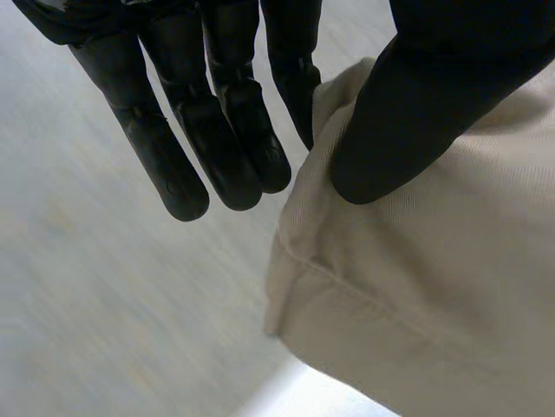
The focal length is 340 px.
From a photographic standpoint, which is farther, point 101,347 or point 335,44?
point 335,44

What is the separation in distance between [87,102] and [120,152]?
3.61 inches

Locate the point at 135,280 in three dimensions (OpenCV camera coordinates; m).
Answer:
(-0.213, 0.103, 0.507)

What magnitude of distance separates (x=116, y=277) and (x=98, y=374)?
0.448 ft

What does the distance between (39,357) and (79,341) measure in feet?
0.17

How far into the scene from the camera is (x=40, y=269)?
474mm

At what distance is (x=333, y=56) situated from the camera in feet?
2.13

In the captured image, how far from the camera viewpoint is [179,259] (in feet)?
1.73

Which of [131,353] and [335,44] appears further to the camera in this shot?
[335,44]

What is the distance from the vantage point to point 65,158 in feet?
1.64

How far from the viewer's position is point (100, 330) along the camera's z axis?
1.592 ft

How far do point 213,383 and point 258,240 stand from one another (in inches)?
9.11

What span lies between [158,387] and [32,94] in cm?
47.0

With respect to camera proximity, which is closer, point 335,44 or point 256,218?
point 256,218

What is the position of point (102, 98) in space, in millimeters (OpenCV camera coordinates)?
(-273, -175, 525)

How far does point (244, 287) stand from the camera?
550mm

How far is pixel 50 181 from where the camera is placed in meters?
0.49

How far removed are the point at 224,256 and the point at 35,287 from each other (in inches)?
10.40

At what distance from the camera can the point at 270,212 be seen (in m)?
0.58

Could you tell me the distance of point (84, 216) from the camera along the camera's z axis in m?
0.50

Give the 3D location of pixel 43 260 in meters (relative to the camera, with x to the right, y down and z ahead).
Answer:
(-0.331, 0.069, 0.476)
